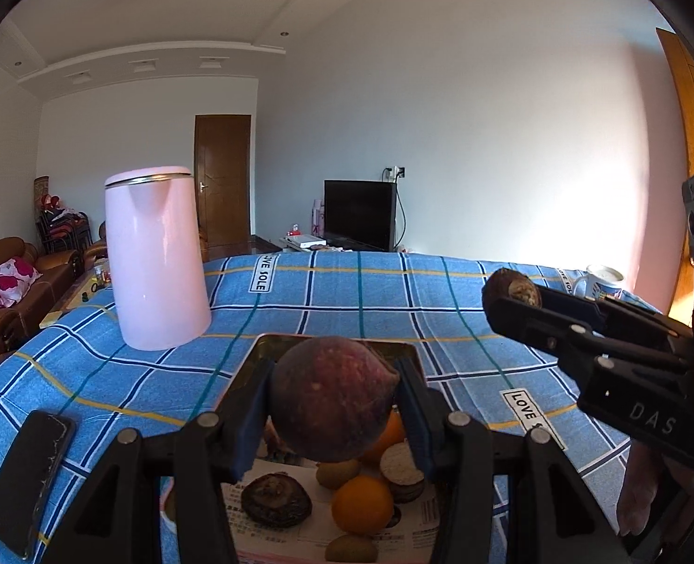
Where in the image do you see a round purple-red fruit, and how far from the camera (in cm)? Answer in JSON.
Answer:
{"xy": [332, 397], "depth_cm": 8.7}

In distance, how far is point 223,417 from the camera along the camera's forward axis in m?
0.07

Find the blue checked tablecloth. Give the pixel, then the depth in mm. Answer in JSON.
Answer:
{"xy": [342, 295], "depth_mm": 437}

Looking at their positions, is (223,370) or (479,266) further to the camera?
(479,266)

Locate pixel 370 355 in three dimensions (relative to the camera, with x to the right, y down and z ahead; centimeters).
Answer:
(0.9, 2.8, 10.5)

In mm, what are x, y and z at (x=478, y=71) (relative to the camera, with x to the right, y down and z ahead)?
(722, -1134, 1107)

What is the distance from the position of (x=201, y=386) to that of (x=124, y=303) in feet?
0.50

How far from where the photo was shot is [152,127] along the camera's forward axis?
2.87 m

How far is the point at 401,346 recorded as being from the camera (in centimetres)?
25.8

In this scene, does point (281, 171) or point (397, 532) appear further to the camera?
point (281, 171)

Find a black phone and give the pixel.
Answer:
(26,477)

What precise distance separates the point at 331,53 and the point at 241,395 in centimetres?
294.0

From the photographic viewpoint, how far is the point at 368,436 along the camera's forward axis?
9.0cm

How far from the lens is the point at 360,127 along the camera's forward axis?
199.2 cm

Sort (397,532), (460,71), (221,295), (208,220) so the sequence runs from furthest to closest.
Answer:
(208,220)
(460,71)
(221,295)
(397,532)

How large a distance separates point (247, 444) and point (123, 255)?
0.972 feet

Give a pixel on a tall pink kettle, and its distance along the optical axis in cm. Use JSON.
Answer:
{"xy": [155, 257], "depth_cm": 26.8}

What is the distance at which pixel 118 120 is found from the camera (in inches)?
98.33

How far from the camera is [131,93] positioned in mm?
2457

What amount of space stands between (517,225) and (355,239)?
111.1cm

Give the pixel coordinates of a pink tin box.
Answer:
(342,552)

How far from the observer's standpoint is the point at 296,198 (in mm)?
3056
